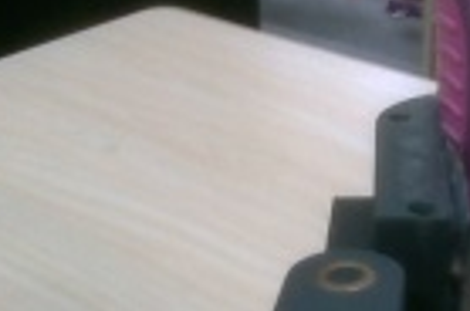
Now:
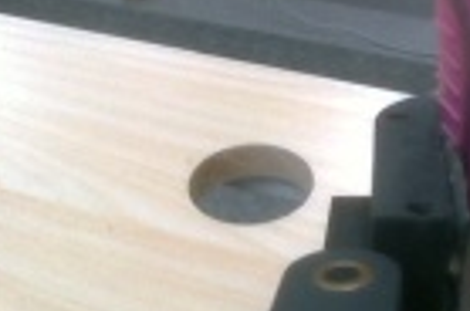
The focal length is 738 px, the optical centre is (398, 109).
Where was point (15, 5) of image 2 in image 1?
hidden
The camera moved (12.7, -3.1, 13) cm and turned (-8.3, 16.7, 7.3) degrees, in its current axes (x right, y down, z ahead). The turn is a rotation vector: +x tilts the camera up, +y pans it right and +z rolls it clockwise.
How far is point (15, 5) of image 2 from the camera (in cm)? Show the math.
Same point in image 1: hidden, so can't triangulate
Depth by eye ≈ 165.6 cm
